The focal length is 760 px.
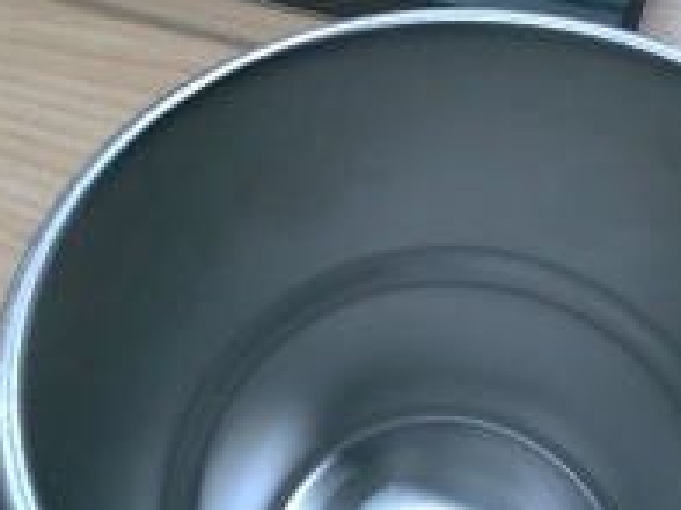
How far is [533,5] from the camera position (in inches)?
7.99

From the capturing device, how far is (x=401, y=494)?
12.0 cm

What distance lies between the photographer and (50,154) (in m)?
0.21

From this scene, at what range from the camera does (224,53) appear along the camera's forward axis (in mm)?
229

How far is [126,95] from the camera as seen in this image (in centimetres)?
22.1

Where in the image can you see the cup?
[502, 362]
